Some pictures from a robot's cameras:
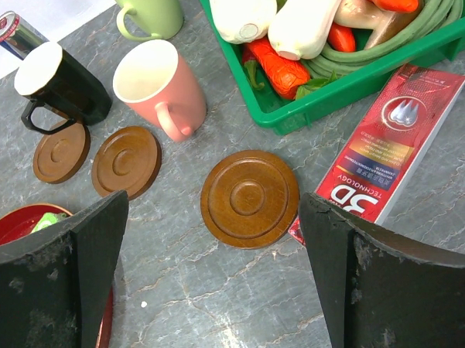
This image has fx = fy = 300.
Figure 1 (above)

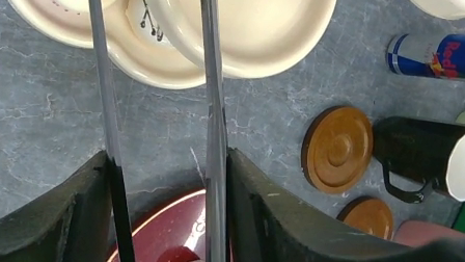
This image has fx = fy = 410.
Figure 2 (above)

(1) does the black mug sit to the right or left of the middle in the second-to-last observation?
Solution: left
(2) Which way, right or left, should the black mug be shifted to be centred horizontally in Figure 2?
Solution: left
